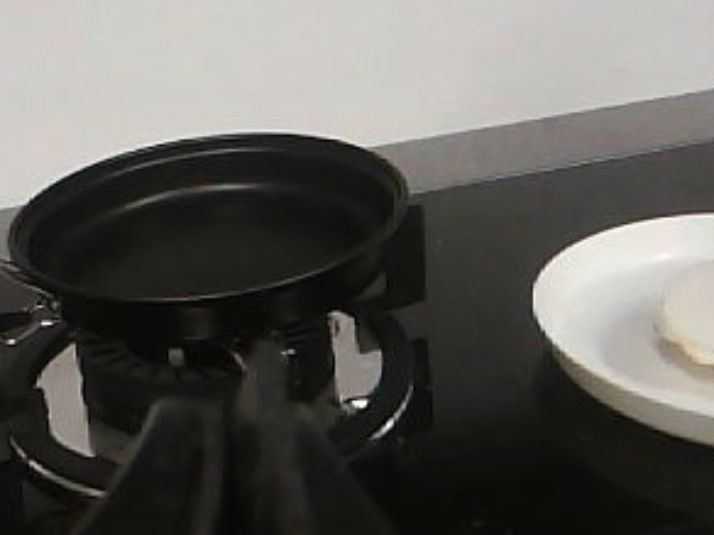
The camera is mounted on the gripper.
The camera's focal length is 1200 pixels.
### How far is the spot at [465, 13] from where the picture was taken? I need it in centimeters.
About 78.8 centimeters from the camera.

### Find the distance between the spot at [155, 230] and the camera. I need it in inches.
Roughly 21.4 inches from the viewpoint.

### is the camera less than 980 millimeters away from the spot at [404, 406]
Yes

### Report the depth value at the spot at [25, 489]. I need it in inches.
18.4 inches.

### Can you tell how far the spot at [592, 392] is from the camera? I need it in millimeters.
Estimated at 496 millimeters.

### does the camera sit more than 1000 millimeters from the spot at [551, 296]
No

